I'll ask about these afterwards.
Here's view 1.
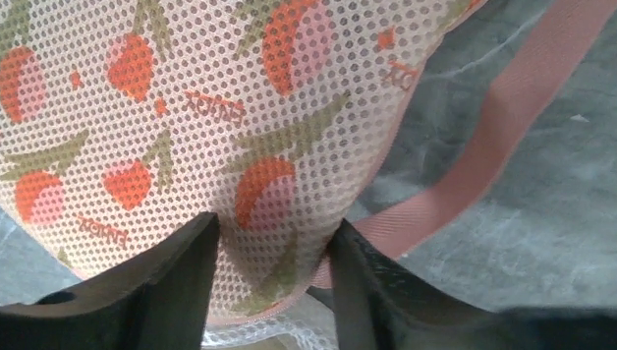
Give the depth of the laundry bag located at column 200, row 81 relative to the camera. The camera is 5.2 in from the laundry bag located at column 200, row 81.
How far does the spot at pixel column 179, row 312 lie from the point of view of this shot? It's 3.8 in away.
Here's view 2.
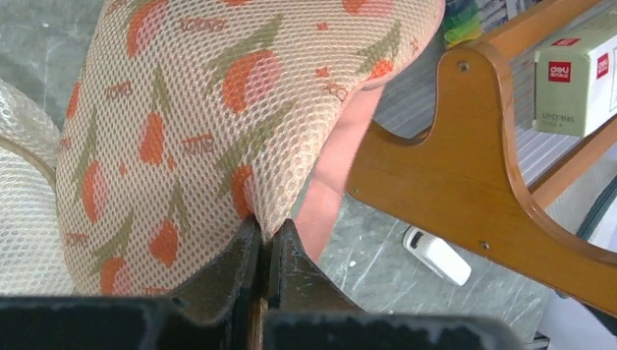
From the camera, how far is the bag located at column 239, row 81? About 5.6 in from the camera.
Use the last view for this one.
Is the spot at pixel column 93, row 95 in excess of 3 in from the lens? Yep.
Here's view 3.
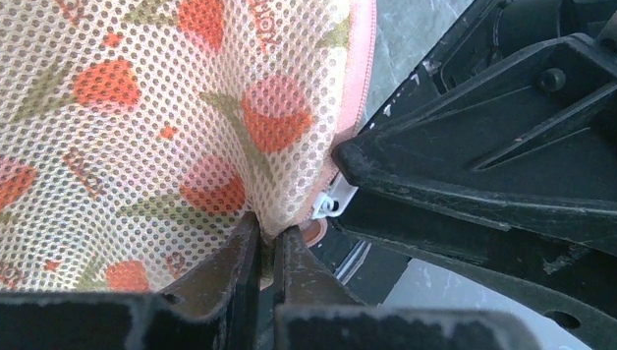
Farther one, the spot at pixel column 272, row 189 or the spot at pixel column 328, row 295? The spot at pixel column 272, row 189 is deeper.
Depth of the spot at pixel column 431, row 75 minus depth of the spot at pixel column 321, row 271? Roughly 10.3 in farther from the camera.
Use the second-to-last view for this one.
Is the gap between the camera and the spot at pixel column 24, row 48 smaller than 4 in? Nope.
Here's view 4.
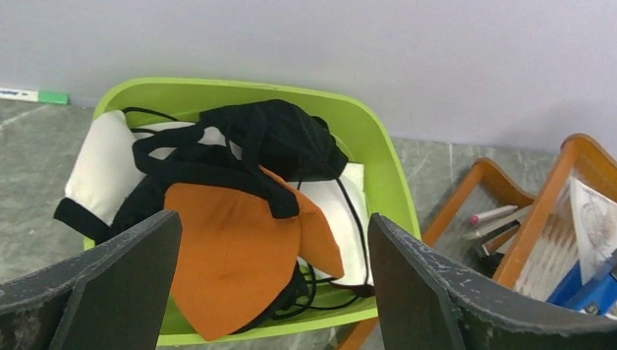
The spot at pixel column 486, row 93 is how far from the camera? Maybe 24.3 in.
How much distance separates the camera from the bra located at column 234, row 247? 14.8 in or so.
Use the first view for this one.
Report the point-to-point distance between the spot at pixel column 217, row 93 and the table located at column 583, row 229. Best guess: 5.6 in.
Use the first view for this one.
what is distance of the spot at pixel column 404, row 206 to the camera I'd estimate 6.8 in.
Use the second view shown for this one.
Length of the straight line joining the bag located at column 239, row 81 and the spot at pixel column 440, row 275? The distance is about 18.9 in.
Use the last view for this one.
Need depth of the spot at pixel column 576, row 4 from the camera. Roughly 19.0 in from the viewpoint.
